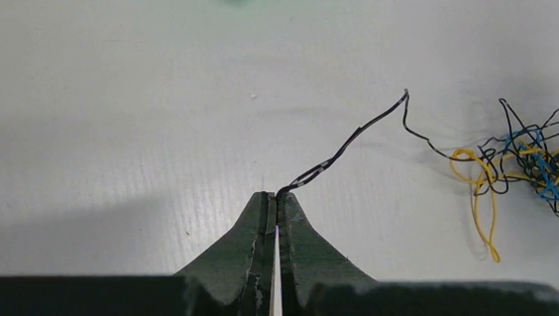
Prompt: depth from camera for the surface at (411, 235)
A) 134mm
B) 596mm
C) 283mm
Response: C)

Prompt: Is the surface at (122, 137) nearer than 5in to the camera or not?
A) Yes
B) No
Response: B)

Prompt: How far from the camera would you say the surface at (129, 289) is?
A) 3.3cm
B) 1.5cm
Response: A)

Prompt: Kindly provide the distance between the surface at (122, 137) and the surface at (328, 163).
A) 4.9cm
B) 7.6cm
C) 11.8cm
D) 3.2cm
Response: C)

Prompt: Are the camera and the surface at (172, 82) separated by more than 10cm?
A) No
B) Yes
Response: B)

